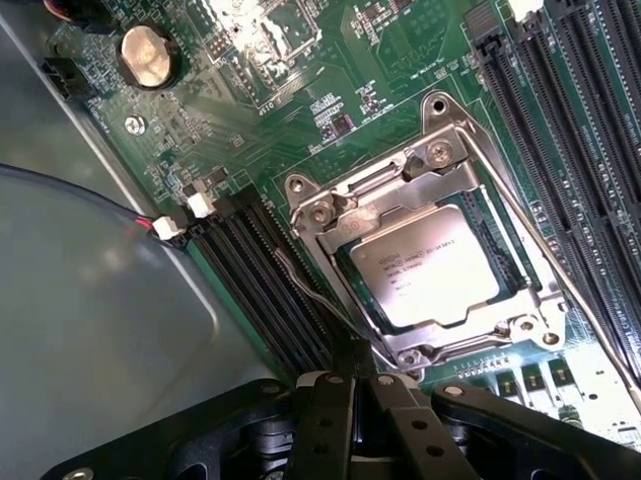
camera distance: the point at <503, 14> less than the point at <399, 186>? Write 1 for yes and 0 for no. 1
Report the point-to-point distance between the cpu at <428, 274> and the point at <163, 249>. Answer in cm. around 11.0cm
What's the depth of the cpu at <428, 274> in this frame? Answer in cm. around 14.2cm
Compare the point at <492, 295> with the point at <163, 249>: which one is closer to the camera? the point at <492, 295>
need distance the point at <503, 14> to the point at <583, 278>
Answer in cm. around 8.7cm
Distance of the point at <593, 272> from the lens? Answer in cm. around 12.9cm
Judging from the image, how far is the point at <593, 272> from the point at <492, 295>? Answer in cm. around 3.2cm
